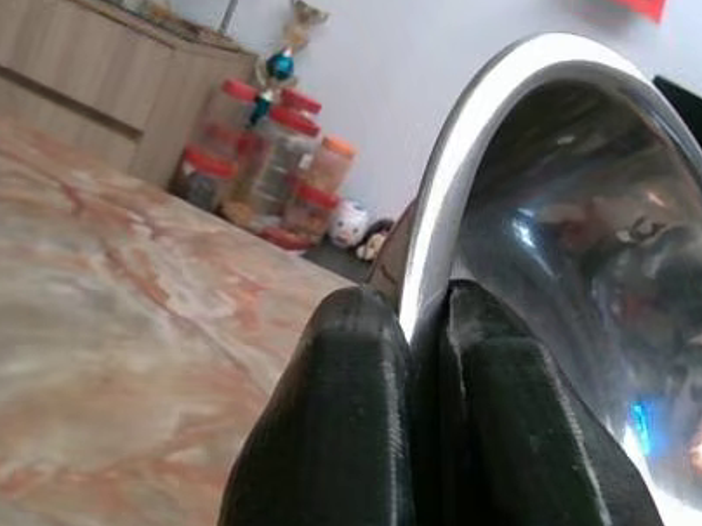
the spot at pixel (49, 233) depth value (inches): 24.9
d(the spot at pixel (117, 363), the spot at pixel (153, 337)) (inches): 2.3
the spot at pixel (13, 87) distance to camera (inches): 46.9
the spot at pixel (153, 337) distance from lens (inches): 21.5
